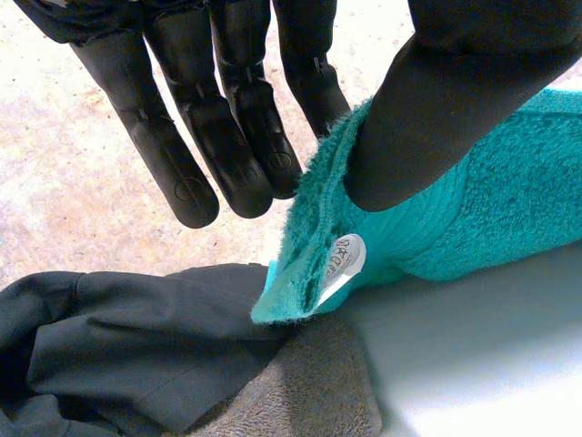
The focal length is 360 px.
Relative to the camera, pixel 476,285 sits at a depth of twenty-nine centimetres.
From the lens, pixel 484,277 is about thirty centimetres away.
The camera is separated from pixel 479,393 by twenty-one centimetres.
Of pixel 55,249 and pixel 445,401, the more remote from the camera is pixel 55,249.
